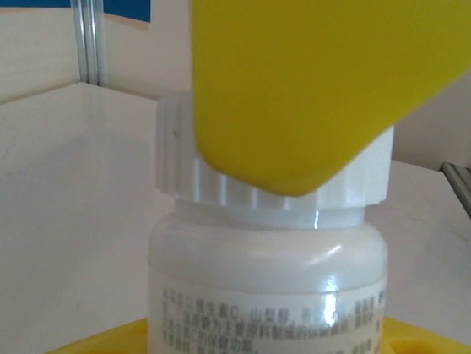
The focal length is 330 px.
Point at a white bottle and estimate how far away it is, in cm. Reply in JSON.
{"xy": [268, 282], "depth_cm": 4.7}
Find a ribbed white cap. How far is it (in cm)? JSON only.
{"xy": [186, 177], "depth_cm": 5.1}
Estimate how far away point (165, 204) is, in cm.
36.0
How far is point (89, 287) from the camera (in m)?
0.250
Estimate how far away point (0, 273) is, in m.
0.247
